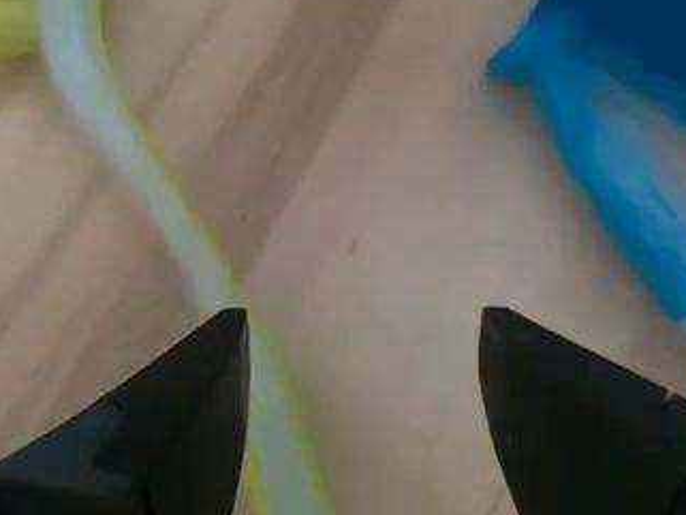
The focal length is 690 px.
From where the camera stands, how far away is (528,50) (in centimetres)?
20.9

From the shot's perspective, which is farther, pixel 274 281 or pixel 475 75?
pixel 475 75

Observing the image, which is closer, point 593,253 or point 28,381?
point 28,381

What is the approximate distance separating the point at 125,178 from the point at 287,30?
0.230ft

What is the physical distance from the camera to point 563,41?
0.706ft

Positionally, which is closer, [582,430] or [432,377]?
[582,430]

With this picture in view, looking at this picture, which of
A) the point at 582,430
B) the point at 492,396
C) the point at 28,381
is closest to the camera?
the point at 582,430

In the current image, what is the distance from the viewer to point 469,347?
204mm

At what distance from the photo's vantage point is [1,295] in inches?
7.31

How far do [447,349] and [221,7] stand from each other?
0.13m

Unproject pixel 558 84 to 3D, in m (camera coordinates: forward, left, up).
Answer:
(0.208, -0.064, 0.052)

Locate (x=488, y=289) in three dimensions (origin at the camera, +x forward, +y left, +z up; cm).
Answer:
(20.9, -4.3, -0.9)

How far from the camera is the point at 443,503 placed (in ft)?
0.64

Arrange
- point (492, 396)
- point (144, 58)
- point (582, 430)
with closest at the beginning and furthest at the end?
point (582, 430)
point (492, 396)
point (144, 58)

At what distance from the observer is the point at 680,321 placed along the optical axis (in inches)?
7.82

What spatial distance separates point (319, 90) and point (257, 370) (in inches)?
3.48

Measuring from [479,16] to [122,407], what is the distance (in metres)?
0.20

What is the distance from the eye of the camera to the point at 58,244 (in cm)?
19.1

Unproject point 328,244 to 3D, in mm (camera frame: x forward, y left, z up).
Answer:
(204, 5, 4)

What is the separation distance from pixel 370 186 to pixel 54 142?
9.5cm

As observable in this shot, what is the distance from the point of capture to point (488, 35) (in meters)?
0.23

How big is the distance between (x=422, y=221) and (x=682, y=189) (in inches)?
3.44

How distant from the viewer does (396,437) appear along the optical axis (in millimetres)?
195
